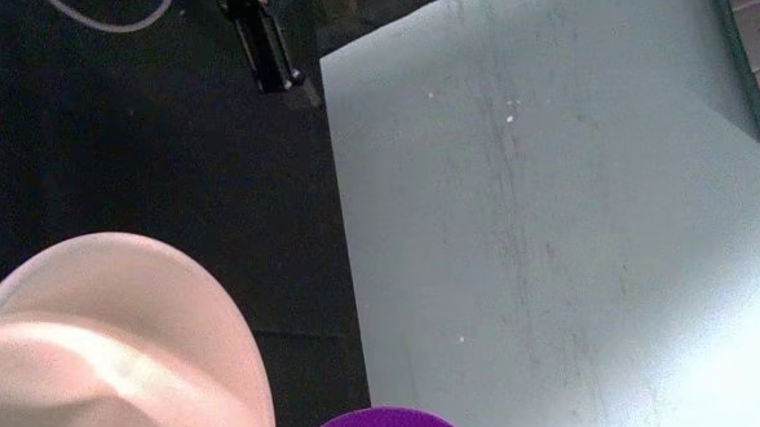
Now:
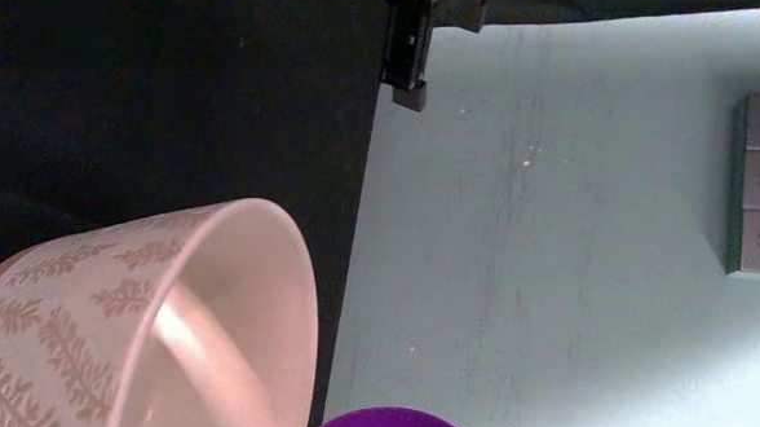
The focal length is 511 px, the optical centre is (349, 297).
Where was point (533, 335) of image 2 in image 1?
[578, 283]
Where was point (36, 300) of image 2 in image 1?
out of view
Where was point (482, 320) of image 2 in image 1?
[521, 286]
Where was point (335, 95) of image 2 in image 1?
[269, 125]
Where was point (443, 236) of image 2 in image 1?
[454, 219]
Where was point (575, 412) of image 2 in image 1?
[651, 346]
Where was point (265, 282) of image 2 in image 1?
[182, 312]
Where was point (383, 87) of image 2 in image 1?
[349, 104]
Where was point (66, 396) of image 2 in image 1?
out of view
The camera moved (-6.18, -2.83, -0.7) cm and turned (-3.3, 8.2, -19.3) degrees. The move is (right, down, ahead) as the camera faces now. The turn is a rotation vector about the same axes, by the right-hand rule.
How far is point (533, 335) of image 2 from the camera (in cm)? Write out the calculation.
In image 1: (578, 283)
Lens distortion: small
Corrected for the turn = (578, 283) rotated by (3.3, -8.2, 19.3) degrees = (493, 316)
Disparity in x = 493 - 533 = -40 px
Pixels from centre = 493 - 349 = 144 px
Depth = (focal length * move right - pixels from centre * move ahead) / disparity = (511 * (-6.18) - 144 * (-0.7)) / (-40) = (-3157.98 - (-100.8)) / (-40) = -3057.18 / (-40) = 76.4 cm
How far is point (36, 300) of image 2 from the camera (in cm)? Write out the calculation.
In image 1: out of view, so can't triangulate
Depth ≈ 13.0 cm
